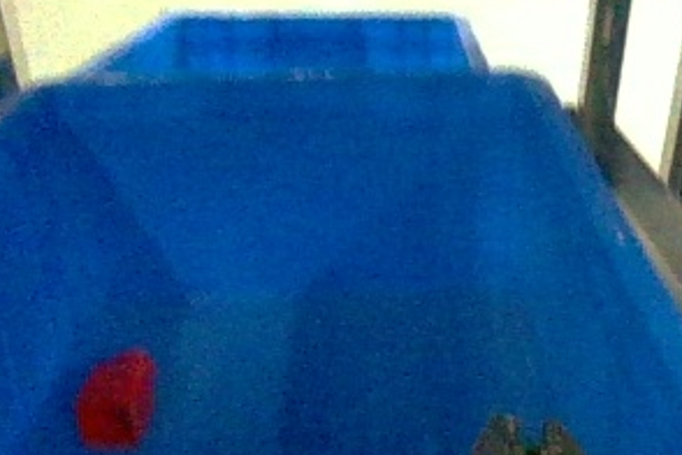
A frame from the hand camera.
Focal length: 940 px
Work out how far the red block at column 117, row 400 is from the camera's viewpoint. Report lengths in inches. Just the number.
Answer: 20.2
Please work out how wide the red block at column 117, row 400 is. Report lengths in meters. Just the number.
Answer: 0.043
